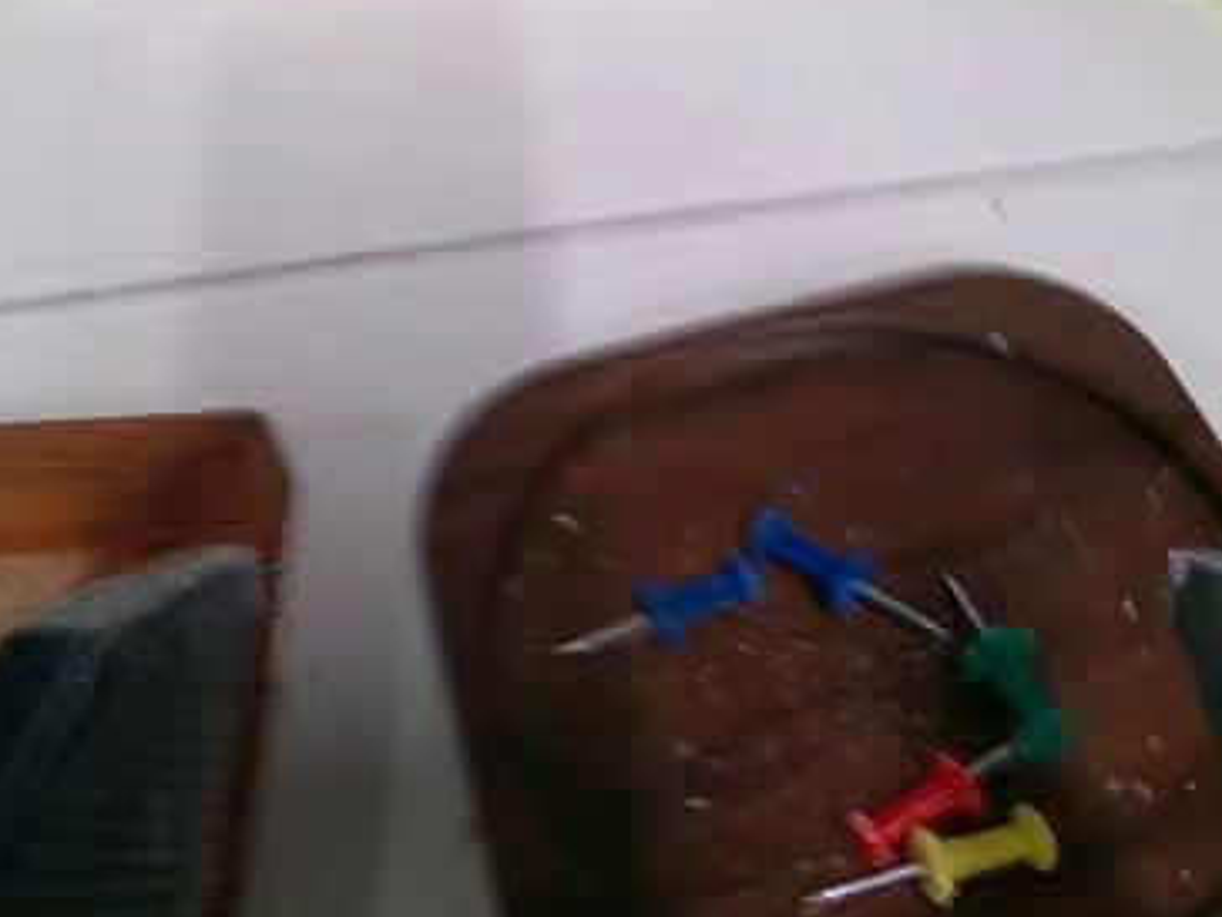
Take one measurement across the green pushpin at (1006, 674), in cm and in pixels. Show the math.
Real size ≈ 2.3 cm
Edges: (969, 594), (1047, 762)
Size in the image = √((1047 - 969)² + (762 - 594)²) = 185 px
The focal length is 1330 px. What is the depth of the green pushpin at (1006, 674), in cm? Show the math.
Distance = focal length × real size / size in the image = 1330 × 2.3 / 185 = 16.5 cm
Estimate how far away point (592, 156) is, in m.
0.227
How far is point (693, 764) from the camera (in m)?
0.154
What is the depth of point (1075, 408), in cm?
17.8
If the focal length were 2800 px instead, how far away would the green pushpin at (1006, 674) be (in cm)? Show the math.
Distance = focal length × real size / size in the image = 2800 × 2.3 / 185 = 34.8 cm
